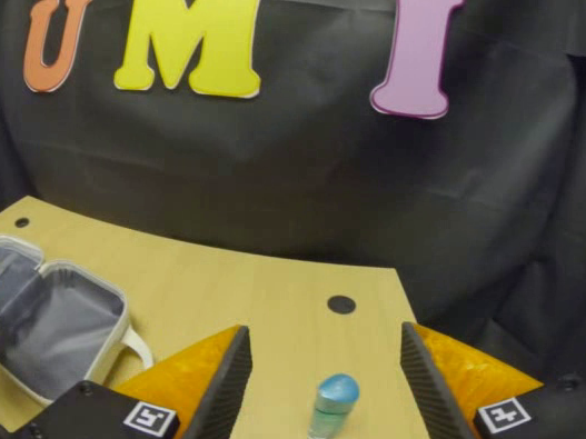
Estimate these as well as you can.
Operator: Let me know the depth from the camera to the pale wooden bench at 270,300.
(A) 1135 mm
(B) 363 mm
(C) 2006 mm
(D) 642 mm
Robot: D
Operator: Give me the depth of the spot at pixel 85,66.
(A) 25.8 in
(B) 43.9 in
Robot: A
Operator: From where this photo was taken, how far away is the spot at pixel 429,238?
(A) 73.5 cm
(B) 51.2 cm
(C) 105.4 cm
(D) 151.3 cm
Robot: A
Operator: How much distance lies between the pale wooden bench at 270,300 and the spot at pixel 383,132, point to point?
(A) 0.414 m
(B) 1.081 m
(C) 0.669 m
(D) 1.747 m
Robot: A
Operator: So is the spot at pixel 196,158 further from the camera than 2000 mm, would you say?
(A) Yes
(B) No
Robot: B
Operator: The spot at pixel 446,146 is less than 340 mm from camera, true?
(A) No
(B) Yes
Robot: A
